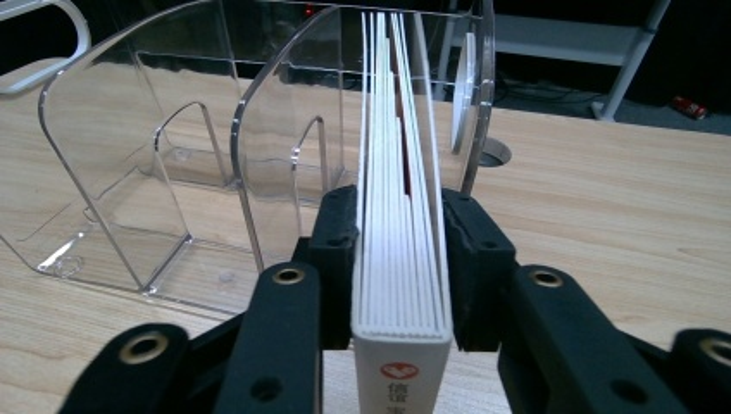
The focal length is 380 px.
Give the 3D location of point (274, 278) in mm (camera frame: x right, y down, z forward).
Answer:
(-17, 14, 70)

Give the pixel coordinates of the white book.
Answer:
[400,214]

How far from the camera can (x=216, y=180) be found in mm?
294

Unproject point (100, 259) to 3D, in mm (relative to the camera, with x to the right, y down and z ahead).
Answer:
(-167, 33, 235)

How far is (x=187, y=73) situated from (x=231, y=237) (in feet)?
0.346

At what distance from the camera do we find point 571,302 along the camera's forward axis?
0.064m

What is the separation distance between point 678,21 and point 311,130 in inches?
78.56

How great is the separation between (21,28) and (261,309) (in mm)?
252

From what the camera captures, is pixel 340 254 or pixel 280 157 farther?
pixel 280 157

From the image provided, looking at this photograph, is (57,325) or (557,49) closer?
(57,325)

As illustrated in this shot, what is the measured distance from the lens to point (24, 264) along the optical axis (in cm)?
23.5

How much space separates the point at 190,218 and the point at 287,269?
22.2cm

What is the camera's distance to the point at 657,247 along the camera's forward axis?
9.83 inches

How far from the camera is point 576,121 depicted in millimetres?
373

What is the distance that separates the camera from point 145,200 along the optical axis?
0.655 feet

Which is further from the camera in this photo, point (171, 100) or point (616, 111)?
point (616, 111)

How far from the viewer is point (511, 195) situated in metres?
0.288

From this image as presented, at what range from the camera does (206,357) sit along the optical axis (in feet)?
0.205
